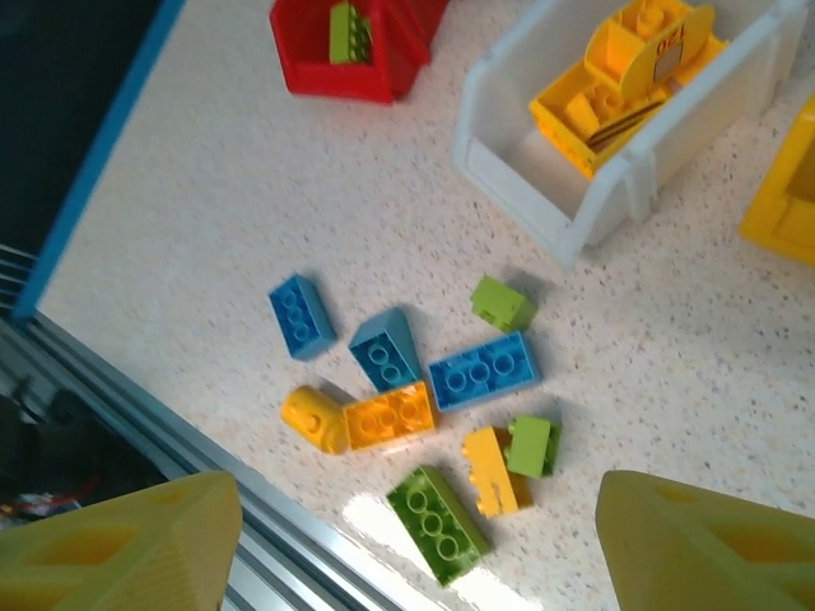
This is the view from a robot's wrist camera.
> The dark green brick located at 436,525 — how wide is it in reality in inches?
About 1.5 in
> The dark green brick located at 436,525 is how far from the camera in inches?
About 11.9 in
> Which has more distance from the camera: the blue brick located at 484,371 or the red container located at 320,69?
The red container
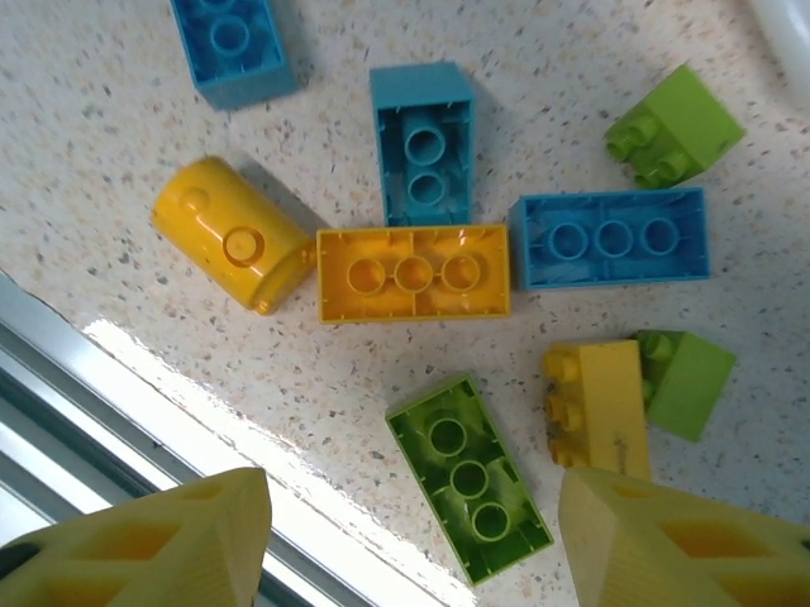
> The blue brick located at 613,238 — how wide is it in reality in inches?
About 1.2 in
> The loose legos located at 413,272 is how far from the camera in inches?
About 6.7 in
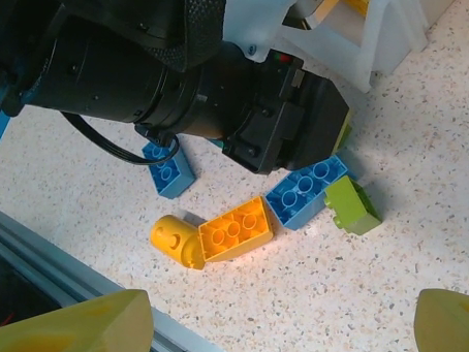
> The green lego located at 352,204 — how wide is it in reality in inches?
About 1.0 in
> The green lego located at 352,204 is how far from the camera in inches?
About 10.5 in
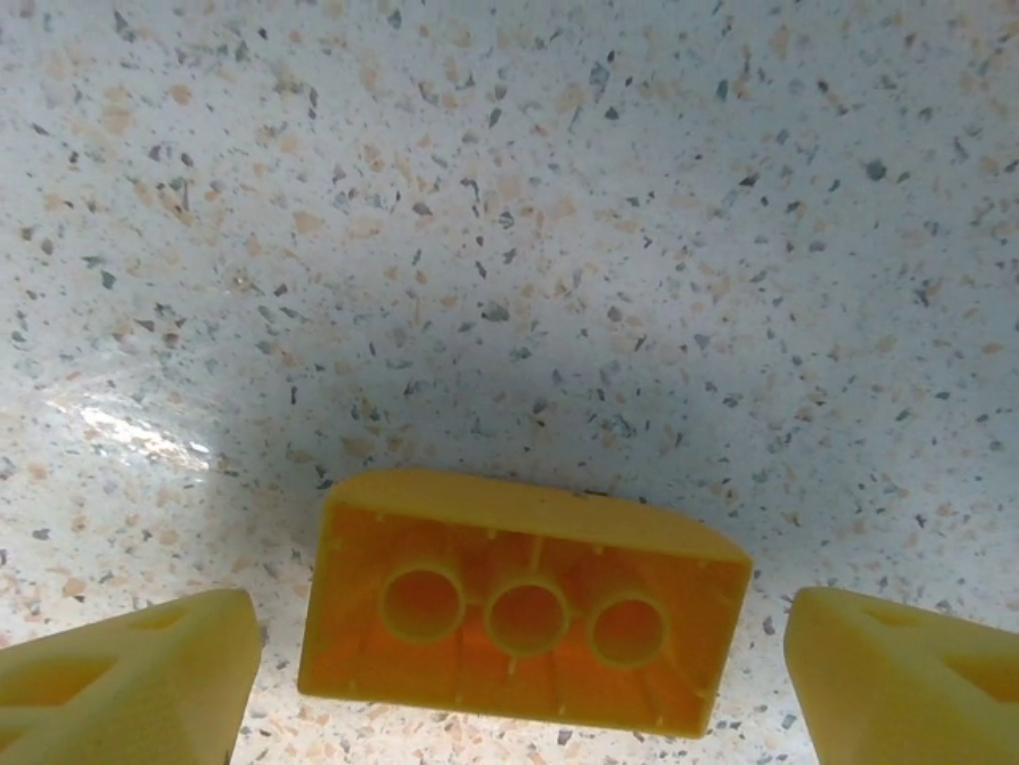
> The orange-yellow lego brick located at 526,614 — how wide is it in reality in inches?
About 1.4 in
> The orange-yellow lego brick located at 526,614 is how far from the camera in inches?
About 3.8 in
